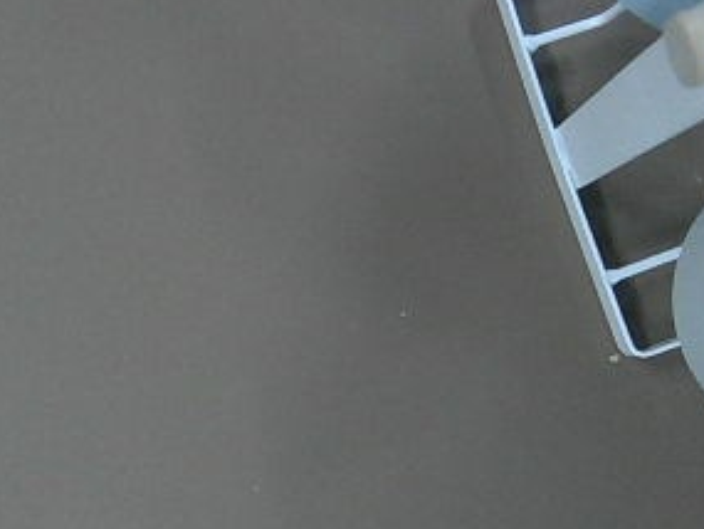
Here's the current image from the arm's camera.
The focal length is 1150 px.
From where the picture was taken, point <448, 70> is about 14.9 inches away.
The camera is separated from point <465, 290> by 14.7 inches.
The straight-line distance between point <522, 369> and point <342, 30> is 4.9 inches.
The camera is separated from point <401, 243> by 14.8 inches.
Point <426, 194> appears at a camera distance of 14.8 inches.
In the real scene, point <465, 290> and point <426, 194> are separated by 1.3 inches, point to point.
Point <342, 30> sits 14.9 inches from the camera.
